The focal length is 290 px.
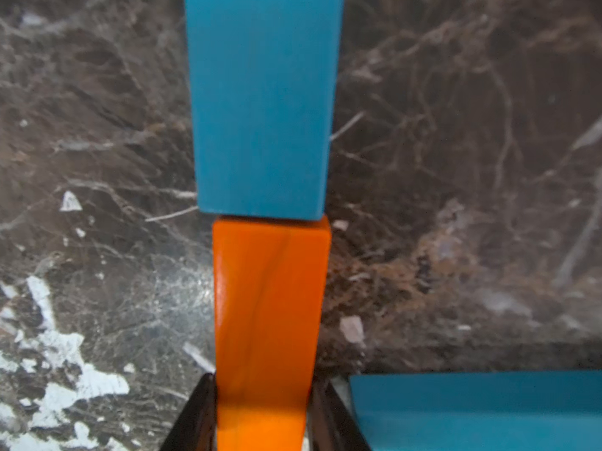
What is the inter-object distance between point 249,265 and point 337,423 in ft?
0.138

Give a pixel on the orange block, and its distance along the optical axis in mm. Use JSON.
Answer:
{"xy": [269, 307], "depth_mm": 74}

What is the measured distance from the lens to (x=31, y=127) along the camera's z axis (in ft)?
0.235

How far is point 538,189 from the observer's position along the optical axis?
7.9cm

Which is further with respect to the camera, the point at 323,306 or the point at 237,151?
the point at 323,306

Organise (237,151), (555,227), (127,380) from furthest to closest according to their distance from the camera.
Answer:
1. (127,380)
2. (555,227)
3. (237,151)

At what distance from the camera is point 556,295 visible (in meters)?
0.089

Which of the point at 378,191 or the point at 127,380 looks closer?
the point at 378,191

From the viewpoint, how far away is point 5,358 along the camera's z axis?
0.329ft

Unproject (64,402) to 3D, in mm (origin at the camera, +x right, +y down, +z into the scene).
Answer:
(-102, 71, 108)

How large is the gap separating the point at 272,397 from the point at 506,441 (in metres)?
0.065

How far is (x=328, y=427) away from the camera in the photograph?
0.235 ft

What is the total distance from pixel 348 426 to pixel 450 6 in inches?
3.60

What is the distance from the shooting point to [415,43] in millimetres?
67

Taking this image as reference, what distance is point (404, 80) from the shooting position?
0.070m

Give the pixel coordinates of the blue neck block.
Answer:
(261, 96)

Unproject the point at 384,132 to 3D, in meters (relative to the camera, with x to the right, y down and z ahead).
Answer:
(0.020, -0.021, 0.073)

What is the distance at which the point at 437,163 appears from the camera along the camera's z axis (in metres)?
0.076

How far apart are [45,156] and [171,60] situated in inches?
1.88
